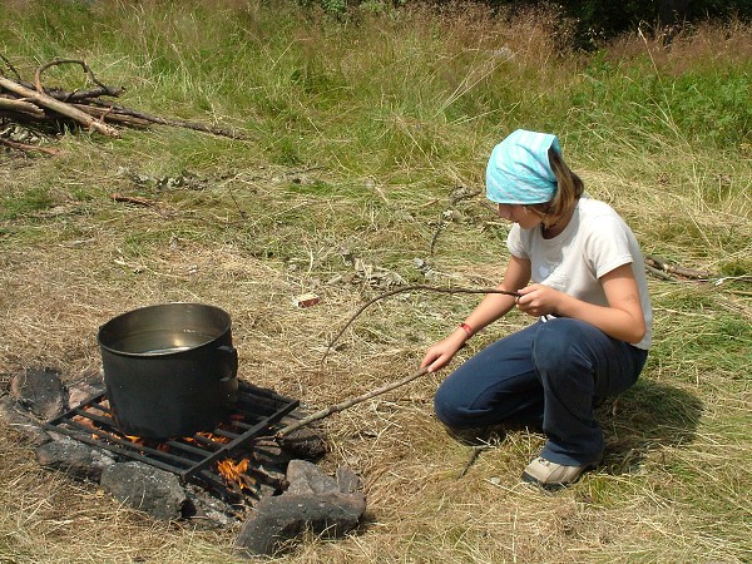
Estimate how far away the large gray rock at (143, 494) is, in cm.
278.3
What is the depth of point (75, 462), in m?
2.932
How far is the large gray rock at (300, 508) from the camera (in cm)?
264.1
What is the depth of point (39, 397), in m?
3.367
